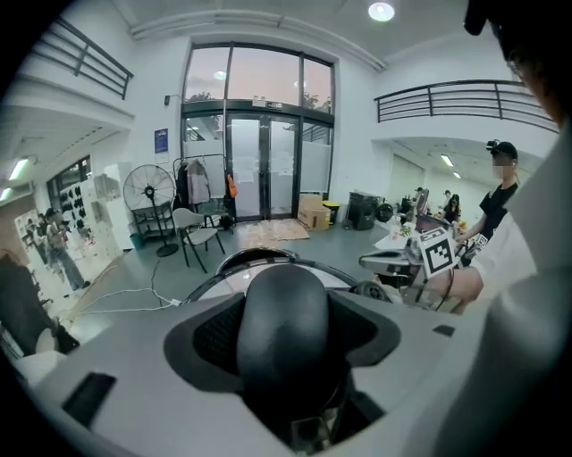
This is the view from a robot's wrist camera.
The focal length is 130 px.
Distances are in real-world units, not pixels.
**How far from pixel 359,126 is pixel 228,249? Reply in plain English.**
Pixel 228,249 and pixel 359,126 sit about 430.8 centimetres from each other.

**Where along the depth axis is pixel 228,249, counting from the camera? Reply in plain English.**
From the viewpoint of this photo, pixel 228,249 is 212.5 centimetres away.

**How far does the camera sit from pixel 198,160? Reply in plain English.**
The depth of pixel 198,160 is 218.0 centimetres.

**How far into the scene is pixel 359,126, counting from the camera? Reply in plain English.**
Measured from the camera, pixel 359,126 is 282.8 centimetres away.

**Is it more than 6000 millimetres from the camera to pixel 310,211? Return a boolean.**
false

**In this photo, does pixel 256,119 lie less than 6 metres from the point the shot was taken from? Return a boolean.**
true

